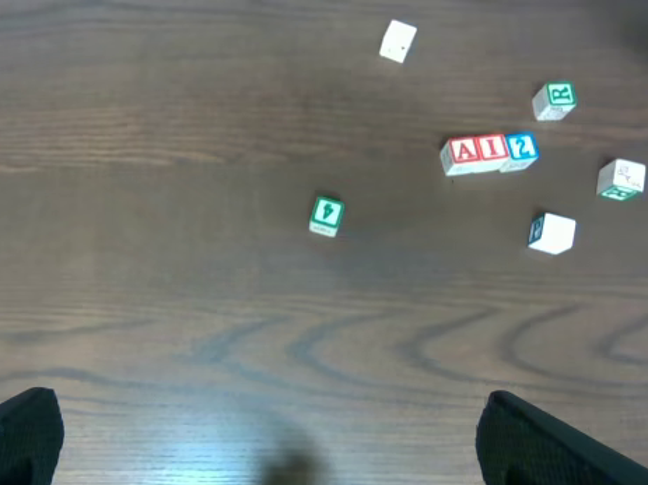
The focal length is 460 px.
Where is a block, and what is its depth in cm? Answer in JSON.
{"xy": [620, 176], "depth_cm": 46.6}
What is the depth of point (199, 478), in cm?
44.0
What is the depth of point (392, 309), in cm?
47.3
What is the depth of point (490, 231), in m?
0.49
